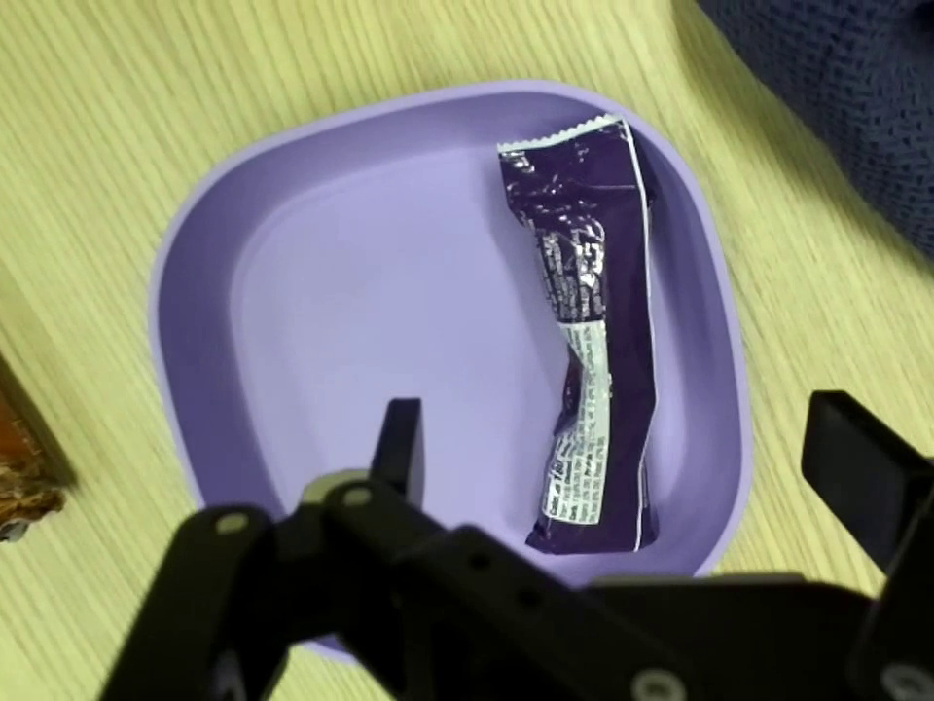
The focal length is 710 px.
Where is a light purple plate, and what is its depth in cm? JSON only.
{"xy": [346, 288], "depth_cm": 25.1}
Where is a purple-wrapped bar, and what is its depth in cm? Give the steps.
Location: (576, 196)
Opposite edges: (569, 128), (601, 551)
Size in the image = sqrt((601 - 569)^2 + (551 - 128)^2) = 424 px
True size: about 13.8 cm
Depth = focal length * true size / size in the image = 710 * 13.8 / 424 = 23.1 cm
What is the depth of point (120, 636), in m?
0.280
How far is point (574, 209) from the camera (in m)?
0.211
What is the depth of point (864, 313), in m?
0.249
